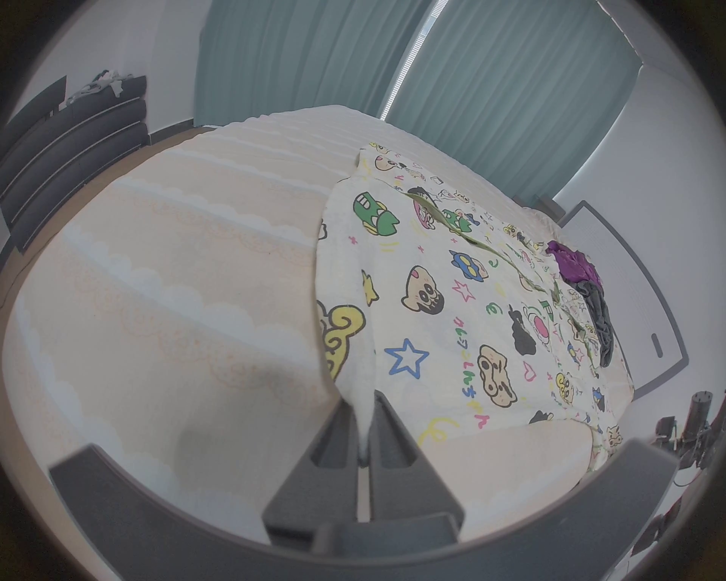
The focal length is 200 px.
So which is further, the spot at column 244, row 160 or the spot at column 503, row 412? -> the spot at column 244, row 160
Which of the spot at column 506, row 157 or the spot at column 413, row 240 is the shorter distance from the camera? -> the spot at column 413, row 240
Where along the depth axis is the spot at column 401, row 269, counting from the camera? -> about 0.139 m
Tell me how far into the scene the spot at column 362, row 202 sits, measured from the camera. -> about 0.167 m
